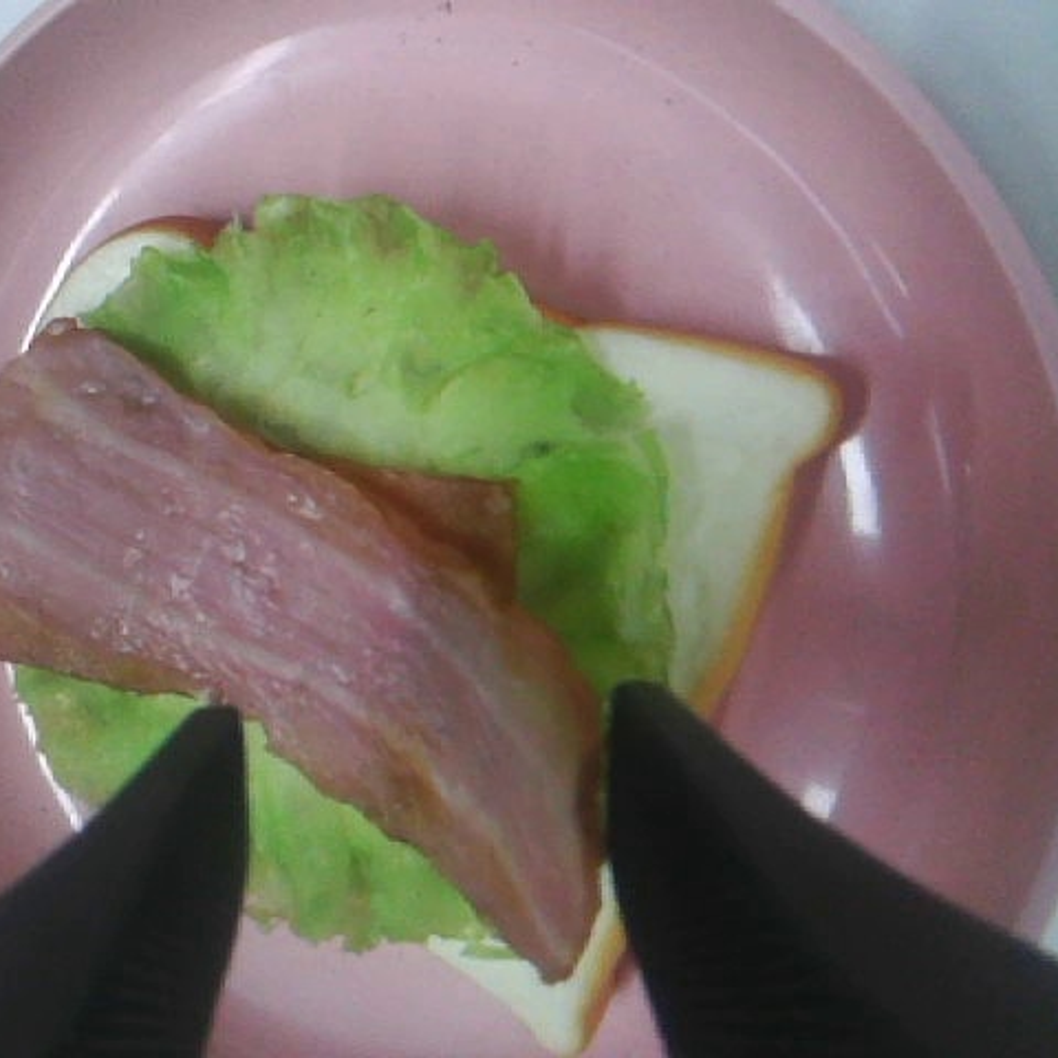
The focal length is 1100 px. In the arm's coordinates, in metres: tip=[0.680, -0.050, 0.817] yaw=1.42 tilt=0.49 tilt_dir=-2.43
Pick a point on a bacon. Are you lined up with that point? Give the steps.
Bacon: pixel (109, 534)
Where the gripper would land: (456, 737)
Error right in the picture ~ -0.064 m
Error up in the picture ~ 0.022 m
Picture right, in the arm's axes = (cos(yaw), sin(yaw)) = (cos(1.42), sin(1.42)) = (0.150, 0.989)
Picture up, in the arm's axes = (-sin(yaw), cos(yaw)) = (-0.989, 0.150)
Move = error right * picture right + error up * picture up = -0.064 * (0.150, 0.989) + 0.022 * (-0.989, 0.150) = (-0.031, -0.060) m
Goal = tip + move = (0.680, -0.050) + (-0.031, -0.060) = (0.649, -0.110) m
Distance to move = sqrt((-0.031)**2 + (-0.060)**2) = 0.068 m
Lined up (within 0.02 m)? 0.068 >= 0.02, so no
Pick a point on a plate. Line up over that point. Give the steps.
Plate: pixel (717, 166)
Where the gripper would land: (456, 737)
Error right in the picture ~ 0.026 m
Error up in the picture ~ 0.077 m
Picture right, in the arm's axes = (cos(yaw), sin(yaw)) = (cos(1.42), sin(1.42)) = (0.150, 0.989)
Picture up, in the arm's axes = (-sin(yaw), cos(yaw)) = (-0.989, 0.150)
Move = error right * picture right + error up * picture up = 0.026 * (0.150, 0.989) + 0.077 * (-0.989, 0.150) = (-0.072, 0.037) m
Goal = tip + move = (0.680, -0.050) + (-0.072, 0.037) = (0.608, -0.013) m
Distance to move = sqrt((-0.072)**2 + 0.037**2) = 0.081 m
Lined up already (within 0.02 m)? 0.081 >= 0.02, so no
